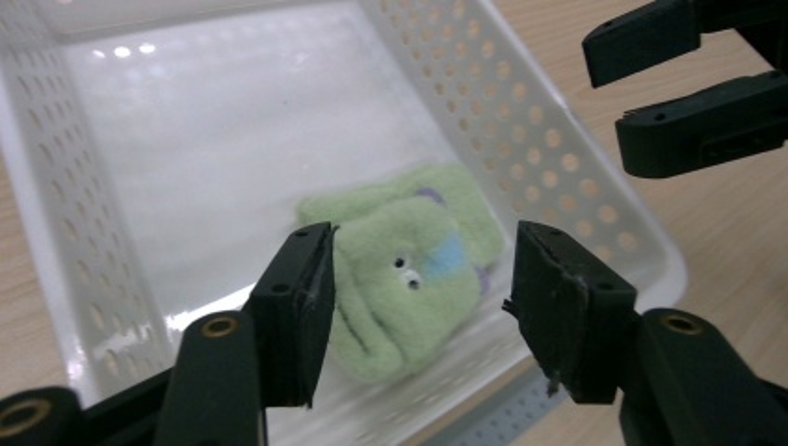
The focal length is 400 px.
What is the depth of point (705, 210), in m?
0.31
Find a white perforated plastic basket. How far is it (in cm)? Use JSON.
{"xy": [196, 110], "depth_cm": 23.1}
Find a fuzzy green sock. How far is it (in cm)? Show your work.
Pixel: (419, 240)
Opposite edges: (387, 183), (433, 355)
Size in pixels = sqrt((433 - 387)^2 + (355 - 183)^2) = 178 px
Physical size ≈ 8.2 cm
Depth = focal length * physical size / size in pixels = 400 * 8.2 / 178 = 18.4 cm
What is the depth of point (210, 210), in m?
0.21
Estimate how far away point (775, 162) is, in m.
0.35
